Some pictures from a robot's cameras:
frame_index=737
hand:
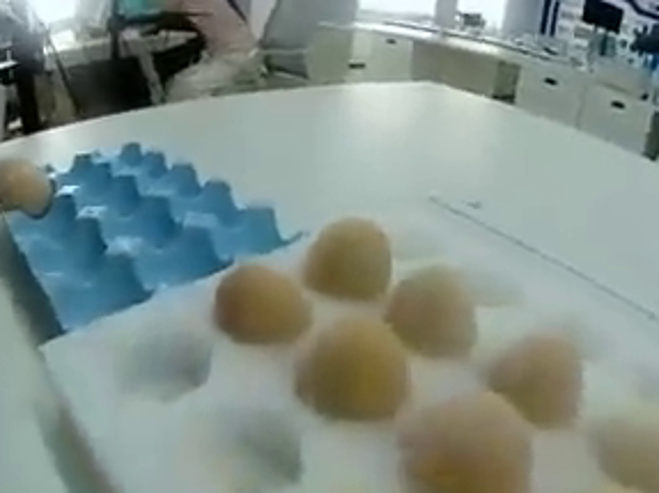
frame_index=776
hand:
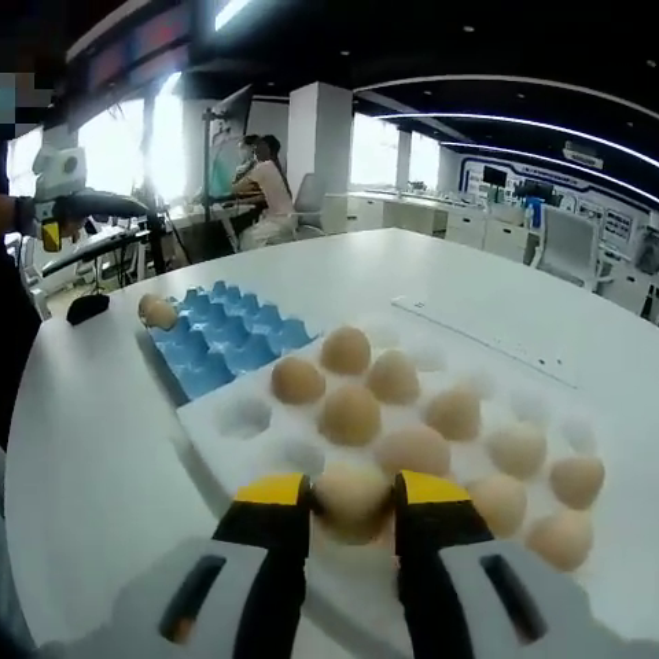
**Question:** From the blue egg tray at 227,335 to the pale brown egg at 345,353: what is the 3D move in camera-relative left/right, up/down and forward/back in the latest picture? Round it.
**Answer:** right 12 cm, down 1 cm, back 5 cm

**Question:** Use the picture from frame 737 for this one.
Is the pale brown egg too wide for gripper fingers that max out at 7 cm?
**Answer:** no

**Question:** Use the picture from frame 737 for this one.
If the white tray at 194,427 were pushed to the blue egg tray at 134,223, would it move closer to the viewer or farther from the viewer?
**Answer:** farther

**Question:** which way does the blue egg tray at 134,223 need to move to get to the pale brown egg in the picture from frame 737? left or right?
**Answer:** right

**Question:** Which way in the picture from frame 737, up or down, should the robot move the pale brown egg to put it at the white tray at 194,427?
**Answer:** down

